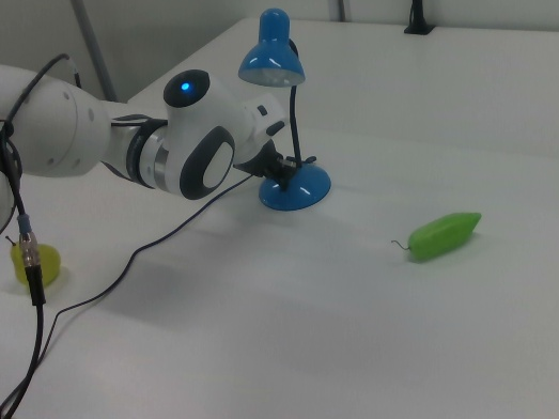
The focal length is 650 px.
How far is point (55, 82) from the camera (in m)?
0.69
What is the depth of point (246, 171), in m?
1.08
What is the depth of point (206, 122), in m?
0.91
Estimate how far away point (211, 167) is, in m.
0.92
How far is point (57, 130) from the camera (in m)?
0.67
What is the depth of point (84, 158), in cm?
71.4
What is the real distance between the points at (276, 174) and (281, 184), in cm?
5.9
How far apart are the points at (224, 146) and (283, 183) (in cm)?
27.8
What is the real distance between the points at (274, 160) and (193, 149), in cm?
21.2
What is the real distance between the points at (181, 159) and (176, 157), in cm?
0.7
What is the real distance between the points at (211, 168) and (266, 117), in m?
0.15
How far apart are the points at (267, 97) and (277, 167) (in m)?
0.13
